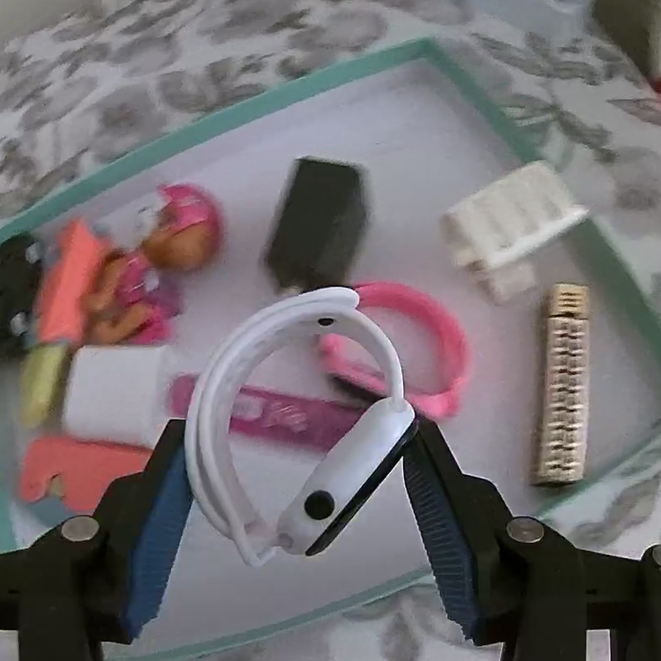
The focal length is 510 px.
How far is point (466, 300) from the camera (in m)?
0.21
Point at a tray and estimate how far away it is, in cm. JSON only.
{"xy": [404, 112], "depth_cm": 26.6}
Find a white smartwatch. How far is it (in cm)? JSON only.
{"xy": [344, 479], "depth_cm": 9.1}
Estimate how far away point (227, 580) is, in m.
0.18
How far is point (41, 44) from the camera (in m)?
0.40
